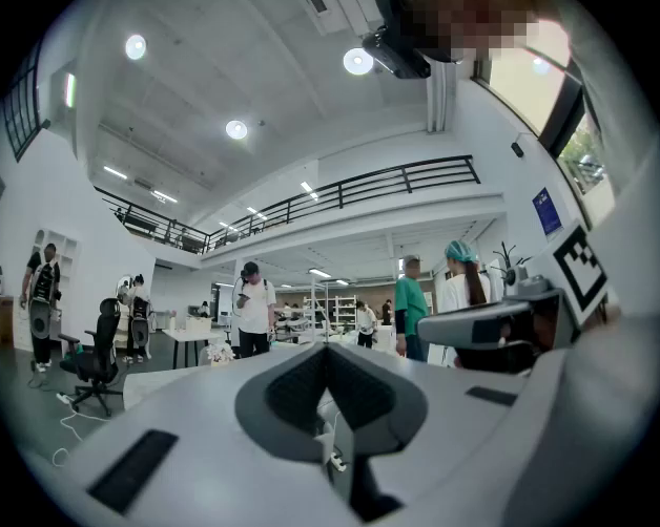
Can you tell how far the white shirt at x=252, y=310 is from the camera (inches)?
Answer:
72.3 inches
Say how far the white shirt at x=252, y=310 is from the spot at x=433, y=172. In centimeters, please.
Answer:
373.4 centimeters
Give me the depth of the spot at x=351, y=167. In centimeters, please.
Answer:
329.6 centimeters
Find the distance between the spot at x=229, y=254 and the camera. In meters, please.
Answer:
3.786 meters
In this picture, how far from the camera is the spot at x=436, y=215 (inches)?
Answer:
81.4 inches
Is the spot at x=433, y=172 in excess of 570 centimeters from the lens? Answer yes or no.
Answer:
No
